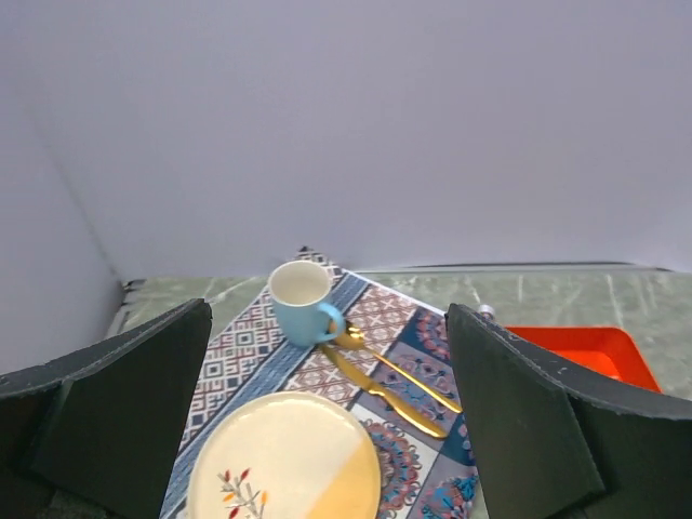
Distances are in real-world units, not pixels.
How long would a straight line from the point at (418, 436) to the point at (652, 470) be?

I get 49.2 cm.

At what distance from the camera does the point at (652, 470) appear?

Estimated at 5.5 cm.

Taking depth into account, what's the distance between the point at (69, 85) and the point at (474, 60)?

About 46.6 cm, straight-line.

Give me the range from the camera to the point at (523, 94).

About 50.9 cm.

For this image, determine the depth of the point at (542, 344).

Looks like 58.3 cm.

